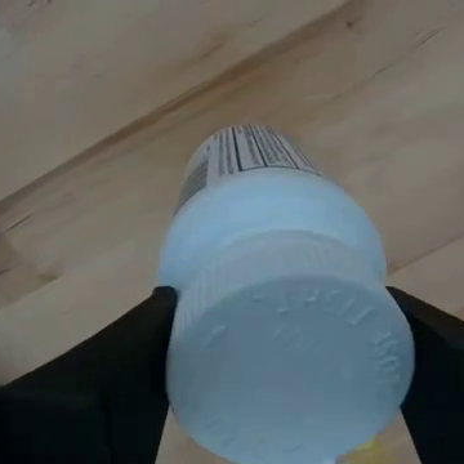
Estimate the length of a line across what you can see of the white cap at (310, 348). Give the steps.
Real span ≈ 4.7 cm
Edges: (169, 348), (413, 348)
Apparent span = 413 − 169 = 244 px
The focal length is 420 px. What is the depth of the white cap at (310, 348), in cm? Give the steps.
Distance from the camera = focal length × real span / apparent span = 420 × 4.7 / 244 = 8.1 cm
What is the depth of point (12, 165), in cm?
18.6
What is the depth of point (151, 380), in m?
0.079
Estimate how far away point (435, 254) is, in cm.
23.3
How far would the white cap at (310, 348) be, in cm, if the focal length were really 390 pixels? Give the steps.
Distance from the camera = focal length × real span / apparent span = 390 × 4.7 / 244 = 7.5 cm
